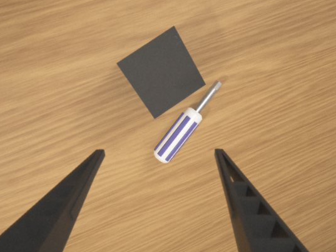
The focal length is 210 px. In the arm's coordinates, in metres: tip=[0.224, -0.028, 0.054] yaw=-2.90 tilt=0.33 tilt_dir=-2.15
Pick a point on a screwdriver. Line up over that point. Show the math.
Screwdriver: pixel (183, 127)
Where the gripper would land: (140, 109)
Gap right in the picture ~ 0.045 m
Gap up in the picture ~ -0.018 m
Picture right, in the arm's axes = (cos(yaw), sin(yaw)) = (cos(-2.90), sin(-2.90)) = (-0.971, -0.239)
Picture up, in the arm's axes = (-sin(yaw), cos(yaw)) = (0.239, -0.971)
Move = gap right * picture right + gap up * picture up = 0.045 * (-0.971, -0.239) + (-0.018) * (0.239, -0.971) = (-0.048, 0.007) m
Target = tip + move = (0.224, -0.028) + (-0.048, 0.007) = (0.176, -0.021) m
Length of the move = sqrt((-0.048)**2 + 0.007**2) = 0.049 m
Already lined up (within 0.02 m)? 0.049 >= 0.02, so no
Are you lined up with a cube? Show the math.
Cube: pixel (162, 72)
Where the gripper would land: (140, 109)
Gap right in the picture ~ 0.016 m
Gap up in the picture ~ 0.041 m
Picture right, in the arm's axes = (cos(yaw), sin(yaw)) = (cos(-2.90), sin(-2.90)) = (-0.971, -0.239)
Picture up, in the arm's axes = (-sin(yaw), cos(yaw)) = (0.239, -0.971)
Move = gap right * picture right + gap up * picture up = 0.016 * (-0.971, -0.239) + 0.041 * (0.239, -0.971) = (-0.006, -0.044) m
Target = tip + move = (0.224, -0.028) + (-0.006, -0.044) = (0.218, -0.072) m
Length of the move = sqrt((-0.006)**2 + (-0.044)**2) = 0.044 m
Lined up (within 0.02 m)? 0.044 >= 0.02, so no
